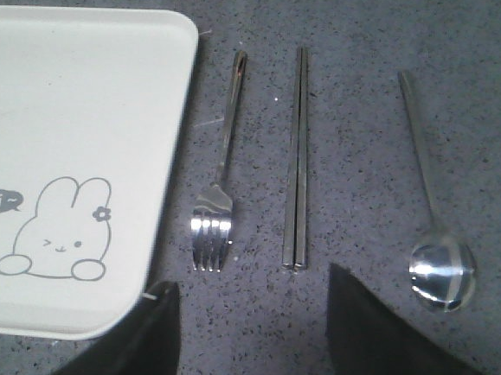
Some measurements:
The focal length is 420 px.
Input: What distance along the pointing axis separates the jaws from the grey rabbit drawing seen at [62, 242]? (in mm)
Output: approx. 139 mm
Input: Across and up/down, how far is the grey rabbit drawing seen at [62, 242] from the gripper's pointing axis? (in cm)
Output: left 11.8 cm / down 5.1 cm
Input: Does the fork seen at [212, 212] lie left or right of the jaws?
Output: left
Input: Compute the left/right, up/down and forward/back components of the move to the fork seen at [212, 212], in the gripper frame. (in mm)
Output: left 26 mm / down 34 mm / forward 147 mm
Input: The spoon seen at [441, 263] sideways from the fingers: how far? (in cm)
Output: right 10.8 cm
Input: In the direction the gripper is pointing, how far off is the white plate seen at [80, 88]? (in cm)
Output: approx. 23.7 cm
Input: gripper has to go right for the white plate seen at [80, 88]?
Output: no
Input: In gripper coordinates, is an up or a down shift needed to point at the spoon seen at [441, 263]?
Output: down
